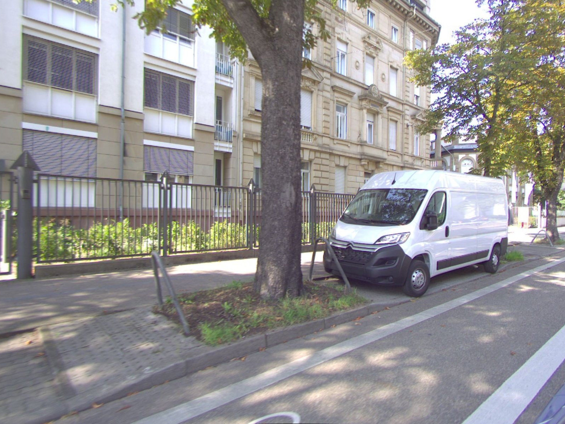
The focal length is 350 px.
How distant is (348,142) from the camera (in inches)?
866

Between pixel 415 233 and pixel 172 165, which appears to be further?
pixel 172 165

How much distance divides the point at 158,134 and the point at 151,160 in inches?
41.2

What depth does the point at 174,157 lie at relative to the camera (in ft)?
48.7

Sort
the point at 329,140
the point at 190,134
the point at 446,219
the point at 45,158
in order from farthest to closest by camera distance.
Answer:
the point at 329,140 → the point at 190,134 → the point at 45,158 → the point at 446,219

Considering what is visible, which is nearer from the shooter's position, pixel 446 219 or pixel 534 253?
pixel 446 219

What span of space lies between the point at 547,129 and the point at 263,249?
18175 mm

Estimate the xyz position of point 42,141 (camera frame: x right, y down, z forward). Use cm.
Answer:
(-792, -224, 1192)

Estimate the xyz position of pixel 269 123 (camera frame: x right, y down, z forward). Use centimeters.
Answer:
(-18, -124, 510)

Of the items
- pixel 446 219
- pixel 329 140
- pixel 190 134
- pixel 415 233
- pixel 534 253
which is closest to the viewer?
pixel 415 233

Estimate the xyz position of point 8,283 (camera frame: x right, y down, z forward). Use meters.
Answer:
(-4.83, 1.22, 6.40)

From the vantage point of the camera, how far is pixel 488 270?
916 cm

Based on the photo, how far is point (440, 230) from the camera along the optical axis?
6.88 meters

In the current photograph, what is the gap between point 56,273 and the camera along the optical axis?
279 inches

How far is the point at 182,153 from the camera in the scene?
15059mm

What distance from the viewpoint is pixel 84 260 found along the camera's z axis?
763 cm

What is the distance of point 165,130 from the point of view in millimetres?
14747

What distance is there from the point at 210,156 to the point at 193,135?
114 cm

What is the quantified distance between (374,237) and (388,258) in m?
0.44

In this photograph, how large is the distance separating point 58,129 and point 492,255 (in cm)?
1394

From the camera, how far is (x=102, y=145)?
1304 centimetres

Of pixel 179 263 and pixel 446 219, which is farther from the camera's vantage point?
pixel 179 263

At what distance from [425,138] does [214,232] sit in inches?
932
